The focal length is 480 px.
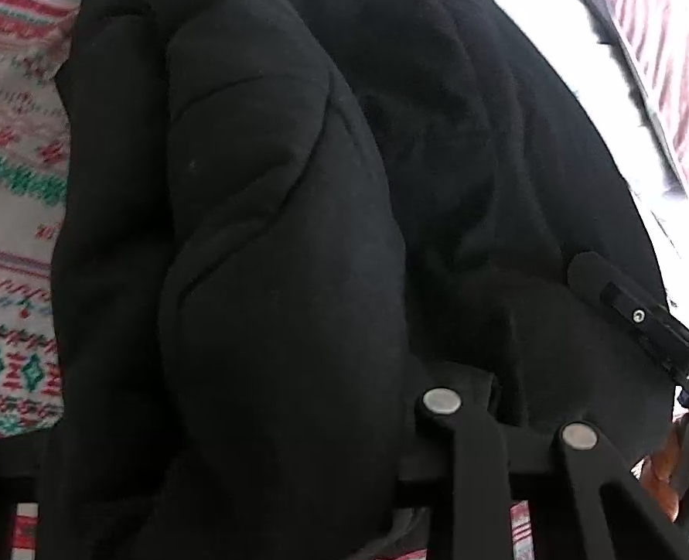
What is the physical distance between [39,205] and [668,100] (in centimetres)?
73.9

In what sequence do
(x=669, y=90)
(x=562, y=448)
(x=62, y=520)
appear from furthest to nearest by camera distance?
(x=669, y=90) > (x=562, y=448) > (x=62, y=520)

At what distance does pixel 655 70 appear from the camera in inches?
20.51

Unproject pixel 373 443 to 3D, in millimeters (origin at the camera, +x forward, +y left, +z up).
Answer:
(72, -5, -26)

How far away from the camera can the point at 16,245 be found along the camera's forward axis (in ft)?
0.574

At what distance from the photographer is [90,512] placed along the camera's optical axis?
63 mm

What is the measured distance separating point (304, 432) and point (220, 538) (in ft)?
0.076

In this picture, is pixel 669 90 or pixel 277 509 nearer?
pixel 277 509

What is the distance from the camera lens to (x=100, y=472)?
68 millimetres

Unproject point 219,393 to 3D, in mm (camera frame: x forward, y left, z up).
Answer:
(70, 19, -18)

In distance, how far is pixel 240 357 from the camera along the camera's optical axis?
0.070 meters

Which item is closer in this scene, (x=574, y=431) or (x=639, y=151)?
(x=574, y=431)

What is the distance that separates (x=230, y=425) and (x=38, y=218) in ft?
0.587

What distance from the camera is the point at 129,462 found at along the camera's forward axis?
72 millimetres

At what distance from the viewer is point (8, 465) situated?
6.5cm

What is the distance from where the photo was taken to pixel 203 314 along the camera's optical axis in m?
0.072

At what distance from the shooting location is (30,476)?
65 millimetres

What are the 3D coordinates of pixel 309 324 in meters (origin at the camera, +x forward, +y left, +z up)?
(0.074, 0.005, -0.007)

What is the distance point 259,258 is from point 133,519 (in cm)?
5.0

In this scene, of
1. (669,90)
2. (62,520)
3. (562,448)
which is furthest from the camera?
(669,90)

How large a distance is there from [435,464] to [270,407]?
31mm

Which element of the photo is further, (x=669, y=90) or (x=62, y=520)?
(x=669, y=90)

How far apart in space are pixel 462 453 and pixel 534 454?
0.020 meters
